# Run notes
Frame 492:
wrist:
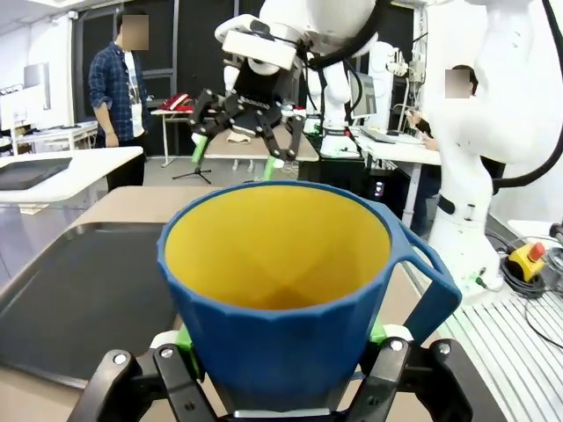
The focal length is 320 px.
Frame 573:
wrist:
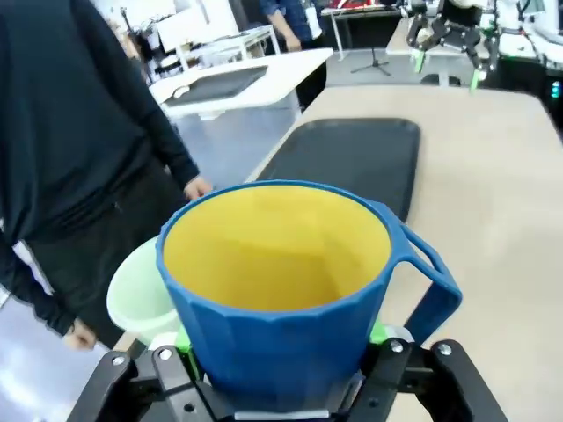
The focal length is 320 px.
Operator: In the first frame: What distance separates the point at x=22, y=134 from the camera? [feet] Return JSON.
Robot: {"value_ft": 10.0}
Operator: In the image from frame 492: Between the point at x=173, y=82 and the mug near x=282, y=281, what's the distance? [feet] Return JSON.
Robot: {"value_ft": 15.7}
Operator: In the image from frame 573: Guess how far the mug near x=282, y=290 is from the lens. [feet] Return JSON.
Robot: {"value_ft": 0.5}
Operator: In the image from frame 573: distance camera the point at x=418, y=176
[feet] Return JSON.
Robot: {"value_ft": 1.5}
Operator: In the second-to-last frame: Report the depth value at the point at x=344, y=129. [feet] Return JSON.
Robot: {"value_ft": 5.6}
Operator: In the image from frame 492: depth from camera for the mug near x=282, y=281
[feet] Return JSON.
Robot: {"value_ft": 0.5}
